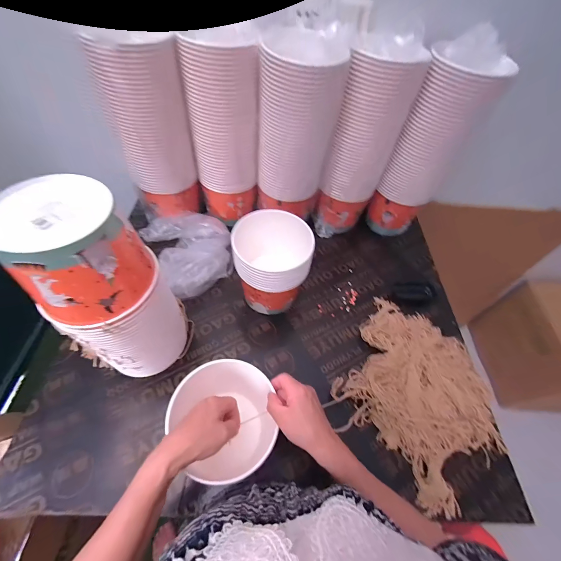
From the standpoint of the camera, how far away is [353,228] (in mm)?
857

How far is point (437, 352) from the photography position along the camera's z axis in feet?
1.86

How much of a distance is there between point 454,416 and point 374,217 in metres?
0.54

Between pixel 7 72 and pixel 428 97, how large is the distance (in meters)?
1.47

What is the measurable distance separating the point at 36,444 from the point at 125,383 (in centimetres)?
15.8

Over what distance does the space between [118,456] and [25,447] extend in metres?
0.15

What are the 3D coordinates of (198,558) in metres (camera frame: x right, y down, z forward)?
(-0.064, 0.216, 0.210)

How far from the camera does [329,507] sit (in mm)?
261

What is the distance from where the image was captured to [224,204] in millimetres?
764

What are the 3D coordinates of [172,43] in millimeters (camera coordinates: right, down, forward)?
(-195, -429, 490)

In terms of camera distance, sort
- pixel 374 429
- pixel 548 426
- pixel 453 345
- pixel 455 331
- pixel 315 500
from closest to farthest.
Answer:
pixel 315 500 → pixel 374 429 → pixel 453 345 → pixel 455 331 → pixel 548 426

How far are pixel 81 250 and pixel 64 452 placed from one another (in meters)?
0.42

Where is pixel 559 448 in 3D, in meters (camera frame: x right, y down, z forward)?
(1.347, 0.810, 1.308)

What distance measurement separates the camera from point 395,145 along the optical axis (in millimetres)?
639

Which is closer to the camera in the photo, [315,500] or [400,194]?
[315,500]

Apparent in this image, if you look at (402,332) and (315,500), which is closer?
(315,500)

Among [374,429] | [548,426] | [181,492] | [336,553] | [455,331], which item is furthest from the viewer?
[548,426]

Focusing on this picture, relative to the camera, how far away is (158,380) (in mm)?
552

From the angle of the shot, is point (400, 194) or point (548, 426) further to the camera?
point (548, 426)

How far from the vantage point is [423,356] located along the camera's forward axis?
1.853ft

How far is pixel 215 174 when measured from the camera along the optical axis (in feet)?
2.28

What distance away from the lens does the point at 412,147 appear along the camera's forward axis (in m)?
0.61

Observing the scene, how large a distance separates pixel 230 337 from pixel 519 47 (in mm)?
729
